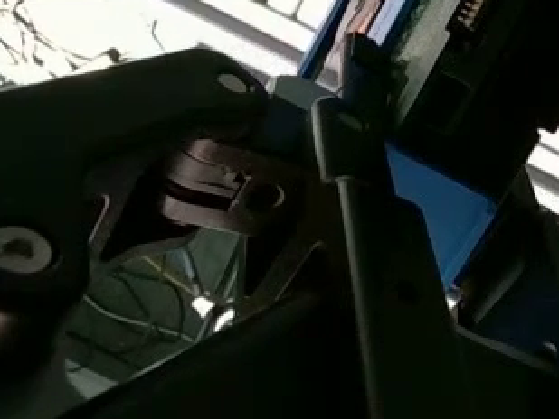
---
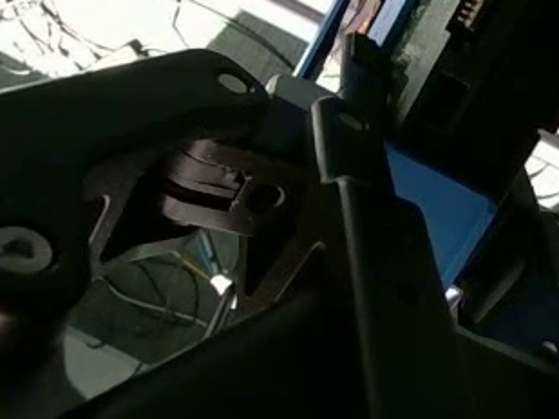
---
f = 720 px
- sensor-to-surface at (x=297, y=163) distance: 114 mm
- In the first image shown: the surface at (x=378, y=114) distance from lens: 126 mm
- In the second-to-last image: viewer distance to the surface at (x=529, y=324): 108 mm
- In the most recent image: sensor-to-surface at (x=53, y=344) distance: 75 mm
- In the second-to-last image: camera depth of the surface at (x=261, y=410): 73 mm
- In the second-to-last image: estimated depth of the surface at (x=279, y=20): 377 mm
